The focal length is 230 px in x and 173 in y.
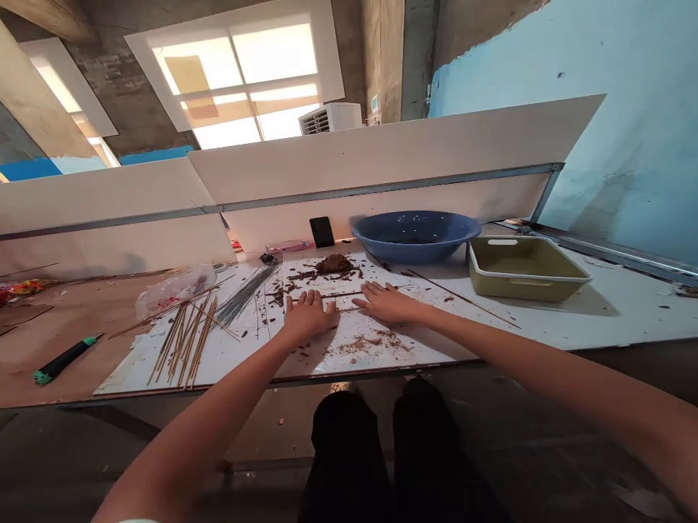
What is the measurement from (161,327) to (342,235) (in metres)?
0.896

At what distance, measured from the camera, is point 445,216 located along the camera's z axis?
0.859 metres

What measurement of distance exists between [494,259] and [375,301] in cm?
48.4

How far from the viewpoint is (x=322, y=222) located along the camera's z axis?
2.980 feet

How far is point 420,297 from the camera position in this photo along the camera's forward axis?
1.931 ft

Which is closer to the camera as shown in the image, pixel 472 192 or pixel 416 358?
pixel 416 358

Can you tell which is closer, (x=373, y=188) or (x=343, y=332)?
(x=343, y=332)

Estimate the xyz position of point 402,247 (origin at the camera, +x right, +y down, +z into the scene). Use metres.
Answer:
(0.165, -0.059, 0.737)

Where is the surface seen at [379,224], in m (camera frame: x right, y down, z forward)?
(0.112, -0.193, 0.896)

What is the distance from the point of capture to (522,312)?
0.538 meters

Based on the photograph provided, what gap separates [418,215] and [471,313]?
50.4cm

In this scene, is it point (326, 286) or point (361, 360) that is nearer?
point (361, 360)

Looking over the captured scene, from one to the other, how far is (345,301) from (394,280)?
17.1cm

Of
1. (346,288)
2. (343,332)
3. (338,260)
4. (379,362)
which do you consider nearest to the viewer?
(379,362)

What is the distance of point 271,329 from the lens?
1.656 feet

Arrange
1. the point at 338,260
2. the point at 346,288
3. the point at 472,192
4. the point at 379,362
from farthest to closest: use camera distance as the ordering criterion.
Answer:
the point at 472,192
the point at 338,260
the point at 346,288
the point at 379,362

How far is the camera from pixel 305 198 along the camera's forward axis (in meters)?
0.772

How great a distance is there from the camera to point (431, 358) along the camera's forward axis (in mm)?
416

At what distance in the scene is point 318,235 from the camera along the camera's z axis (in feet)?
3.043

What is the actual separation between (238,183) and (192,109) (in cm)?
430.1

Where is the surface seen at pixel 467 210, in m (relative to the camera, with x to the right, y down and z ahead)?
(0.503, -0.292, 1.052)

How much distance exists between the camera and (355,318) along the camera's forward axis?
521mm

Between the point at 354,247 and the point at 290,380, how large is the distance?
2.205 feet
